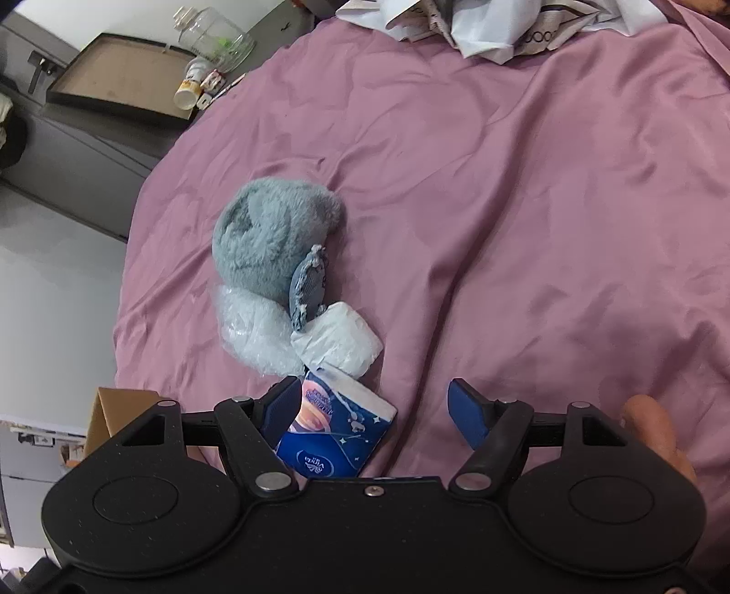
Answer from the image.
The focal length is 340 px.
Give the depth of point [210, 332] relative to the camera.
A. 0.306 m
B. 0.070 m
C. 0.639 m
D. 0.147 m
A
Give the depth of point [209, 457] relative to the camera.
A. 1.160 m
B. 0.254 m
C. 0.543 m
B
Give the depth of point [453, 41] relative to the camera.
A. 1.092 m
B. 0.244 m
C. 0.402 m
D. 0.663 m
B
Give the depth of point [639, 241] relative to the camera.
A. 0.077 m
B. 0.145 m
B
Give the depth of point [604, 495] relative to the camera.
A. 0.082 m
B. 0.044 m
B
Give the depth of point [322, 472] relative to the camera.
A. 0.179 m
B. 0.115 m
A
